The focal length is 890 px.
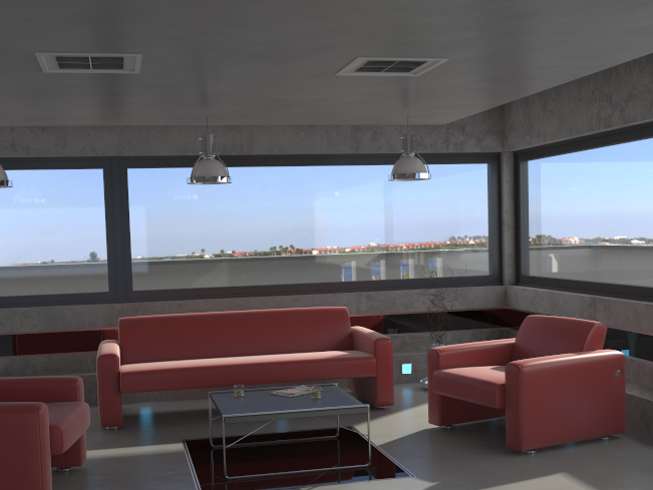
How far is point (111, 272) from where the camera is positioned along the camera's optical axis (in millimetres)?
9109

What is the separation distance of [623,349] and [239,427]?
133 inches

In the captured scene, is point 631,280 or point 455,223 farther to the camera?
point 455,223

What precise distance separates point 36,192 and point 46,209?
194 millimetres

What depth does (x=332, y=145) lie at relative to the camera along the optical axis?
9.53 m

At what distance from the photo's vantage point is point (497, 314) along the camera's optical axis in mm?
9976

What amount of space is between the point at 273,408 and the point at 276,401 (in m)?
0.26

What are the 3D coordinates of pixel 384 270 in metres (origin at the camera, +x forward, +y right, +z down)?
(9.83, 0.64, 0.28)

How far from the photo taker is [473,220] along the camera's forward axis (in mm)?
10063

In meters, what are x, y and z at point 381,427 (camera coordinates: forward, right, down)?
(7.31, 0.46, 1.51)

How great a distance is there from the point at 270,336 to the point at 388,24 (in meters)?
4.61

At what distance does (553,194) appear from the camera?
926 centimetres

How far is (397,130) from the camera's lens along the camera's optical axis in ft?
31.8

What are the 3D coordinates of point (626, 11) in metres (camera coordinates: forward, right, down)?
(4.30, 1.43, -1.11)

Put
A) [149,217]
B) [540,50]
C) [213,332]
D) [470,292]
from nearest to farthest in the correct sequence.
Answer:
[540,50]
[213,332]
[149,217]
[470,292]

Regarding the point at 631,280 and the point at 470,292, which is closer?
the point at 631,280

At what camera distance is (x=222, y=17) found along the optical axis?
4.18 meters

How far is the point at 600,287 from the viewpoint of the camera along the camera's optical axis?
8279mm

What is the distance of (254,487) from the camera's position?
224 inches

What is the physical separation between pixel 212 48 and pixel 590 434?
3922mm

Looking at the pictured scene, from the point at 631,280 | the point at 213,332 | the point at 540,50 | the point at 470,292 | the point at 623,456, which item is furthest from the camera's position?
the point at 470,292

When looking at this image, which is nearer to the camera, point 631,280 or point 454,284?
point 631,280

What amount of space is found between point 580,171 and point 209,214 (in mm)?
3783
